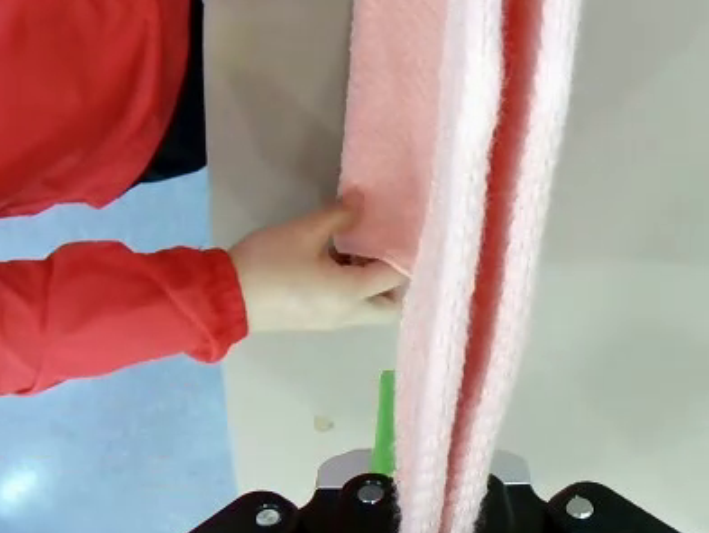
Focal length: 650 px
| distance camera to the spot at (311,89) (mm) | 509 |
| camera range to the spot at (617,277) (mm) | 461 |
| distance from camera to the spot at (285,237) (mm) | 448 |
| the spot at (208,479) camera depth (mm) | 1887 |
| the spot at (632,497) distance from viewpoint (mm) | 502 |
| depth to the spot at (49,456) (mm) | 2152 |
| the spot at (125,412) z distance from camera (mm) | 1931 |
